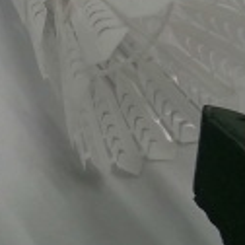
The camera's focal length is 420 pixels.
Operator: How far from pixel x=70, y=164 is pixel x=45, y=226 (inches)? Tell me briefly.
Robot: approx 0.8 inches
Operator: depth of pixel x=150, y=185
Measure in inches. Tell me briefly.
Robot: Roughly 5.0 inches from the viewpoint.
Operator: How far into the scene is pixel x=152, y=220, counting from the camera (inches)? Answer in a sentence.
Robot: It's roughly 4.8 inches from the lens.
Operator: What is the depth value of pixel x=224, y=88 (inches)? Answer in a sentence.
Robot: The depth is 5.4 inches.
